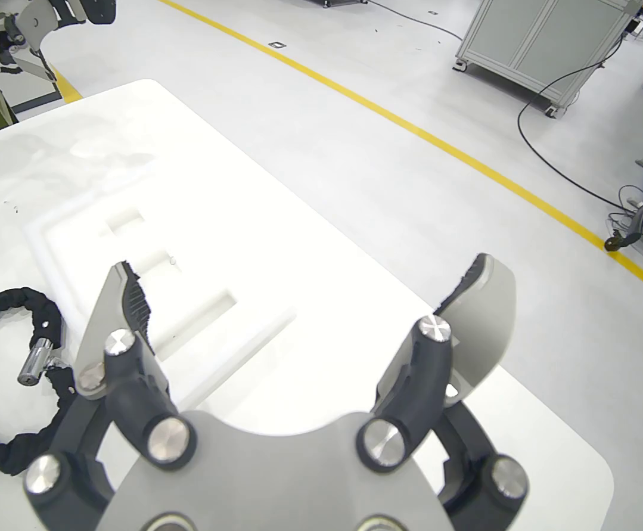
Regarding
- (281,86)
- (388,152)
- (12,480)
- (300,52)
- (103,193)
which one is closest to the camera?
(12,480)

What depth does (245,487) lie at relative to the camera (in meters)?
0.06

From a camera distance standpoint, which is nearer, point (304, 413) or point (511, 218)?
point (304, 413)

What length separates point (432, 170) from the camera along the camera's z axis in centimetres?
157.9

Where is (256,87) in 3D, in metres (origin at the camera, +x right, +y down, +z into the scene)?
(-0.434, -1.166, 1.741)

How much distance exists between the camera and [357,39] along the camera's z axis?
96.82 inches

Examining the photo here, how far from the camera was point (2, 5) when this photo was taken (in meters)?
0.20

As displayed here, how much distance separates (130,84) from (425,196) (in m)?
1.30

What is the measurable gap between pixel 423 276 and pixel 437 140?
3.389 ft

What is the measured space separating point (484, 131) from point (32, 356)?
2.39m

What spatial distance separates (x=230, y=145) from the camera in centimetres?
48.9

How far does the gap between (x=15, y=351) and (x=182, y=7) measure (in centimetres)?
344.3

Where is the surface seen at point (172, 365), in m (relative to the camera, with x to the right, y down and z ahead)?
(-0.148, 0.100, 0.267)

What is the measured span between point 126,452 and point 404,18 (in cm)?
423.4

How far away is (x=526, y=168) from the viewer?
5.809 ft

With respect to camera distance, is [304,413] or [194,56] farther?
[194,56]

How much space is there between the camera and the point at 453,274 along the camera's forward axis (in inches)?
48.10

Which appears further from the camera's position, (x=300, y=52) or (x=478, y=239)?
(x=300, y=52)

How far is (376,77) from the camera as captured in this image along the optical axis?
2.09m

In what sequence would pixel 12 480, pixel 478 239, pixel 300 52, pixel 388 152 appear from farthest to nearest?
pixel 300 52 → pixel 388 152 → pixel 478 239 → pixel 12 480

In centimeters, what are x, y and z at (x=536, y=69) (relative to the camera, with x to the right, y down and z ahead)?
(166.1, -150.1, 213.8)

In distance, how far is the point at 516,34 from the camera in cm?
205.9

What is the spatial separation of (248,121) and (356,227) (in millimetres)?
914
